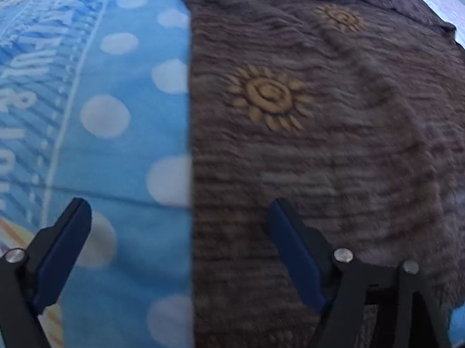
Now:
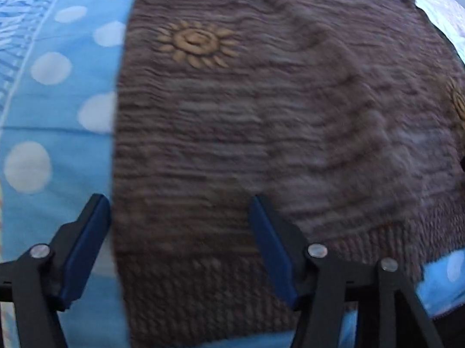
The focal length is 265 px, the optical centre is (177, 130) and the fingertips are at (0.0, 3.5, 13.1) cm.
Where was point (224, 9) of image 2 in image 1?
[290, 52]
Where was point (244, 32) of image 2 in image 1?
[315, 85]
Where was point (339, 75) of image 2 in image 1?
[405, 140]
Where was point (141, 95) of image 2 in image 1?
[221, 166]
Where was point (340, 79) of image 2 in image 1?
[405, 145]
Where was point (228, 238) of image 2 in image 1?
[300, 311]
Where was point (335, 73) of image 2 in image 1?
[401, 138]
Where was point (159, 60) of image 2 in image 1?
[234, 118]
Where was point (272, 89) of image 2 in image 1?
[347, 157]
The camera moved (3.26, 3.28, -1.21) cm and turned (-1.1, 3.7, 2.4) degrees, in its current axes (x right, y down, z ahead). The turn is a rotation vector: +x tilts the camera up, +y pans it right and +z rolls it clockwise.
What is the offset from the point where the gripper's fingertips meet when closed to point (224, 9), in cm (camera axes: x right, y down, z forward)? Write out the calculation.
In image 1: (290, 52)
Lens distortion: too large to triangulate
Depth by eye: about 19.2 cm
Right of the camera: about 3.8 cm
Down from the camera: about -9.7 cm
Offset = (right, down, depth) - fingertips = (3.8, -9.7, 19.2) - (0.0, 3.5, 13.1) = (3.8, -13.2, 6.1) cm
If I closed now, would that point be between the fingertips? no
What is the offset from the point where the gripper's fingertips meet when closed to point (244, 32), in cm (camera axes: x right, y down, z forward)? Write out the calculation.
In image 1: (315, 85)
Lens distortion: too large to triangulate
Depth by eye: about 17.3 cm
Right of the camera: about 4.7 cm
Down from the camera: about -6.9 cm
Offset = (right, down, depth) - fingertips = (4.7, -6.9, 17.3) - (0.0, 3.5, 13.1) = (4.7, -10.4, 4.2) cm
If I closed now, would that point be between the fingertips? no
